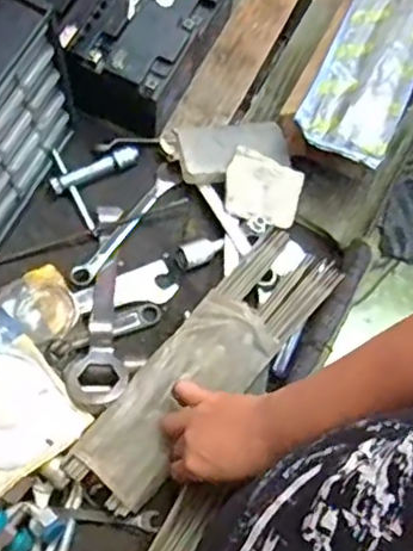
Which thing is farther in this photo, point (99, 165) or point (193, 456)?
point (99, 165)

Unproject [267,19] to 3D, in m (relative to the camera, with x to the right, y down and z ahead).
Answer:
(0.079, -0.333, 0.917)

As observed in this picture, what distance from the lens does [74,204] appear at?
795 mm

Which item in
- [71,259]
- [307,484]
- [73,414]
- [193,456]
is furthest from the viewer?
[71,259]

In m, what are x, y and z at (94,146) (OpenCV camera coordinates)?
(-0.134, -0.153, 0.818)

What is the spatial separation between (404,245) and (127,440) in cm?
112.8

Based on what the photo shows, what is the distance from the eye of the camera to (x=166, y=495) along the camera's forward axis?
68.0 cm

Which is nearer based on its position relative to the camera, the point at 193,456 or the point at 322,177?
the point at 193,456

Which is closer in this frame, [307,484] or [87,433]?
[307,484]

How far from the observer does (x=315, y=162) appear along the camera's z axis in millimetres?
825

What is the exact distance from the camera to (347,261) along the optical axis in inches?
30.01

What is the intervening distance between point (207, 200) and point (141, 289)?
0.130 m

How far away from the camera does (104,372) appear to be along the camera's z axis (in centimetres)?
70.5

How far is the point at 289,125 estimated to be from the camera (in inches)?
32.08

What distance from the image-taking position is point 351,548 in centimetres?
32.2

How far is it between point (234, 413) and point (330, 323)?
7.13 inches

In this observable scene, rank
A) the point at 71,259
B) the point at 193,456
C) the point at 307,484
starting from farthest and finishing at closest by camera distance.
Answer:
the point at 71,259
the point at 193,456
the point at 307,484

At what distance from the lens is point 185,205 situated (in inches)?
31.55

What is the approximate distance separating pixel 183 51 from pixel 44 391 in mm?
400

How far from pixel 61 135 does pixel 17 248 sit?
0.144 metres

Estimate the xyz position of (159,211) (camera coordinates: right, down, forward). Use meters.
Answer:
(-0.056, -0.073, 0.799)

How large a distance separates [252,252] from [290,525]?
43.9 cm

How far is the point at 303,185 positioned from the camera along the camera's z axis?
801mm
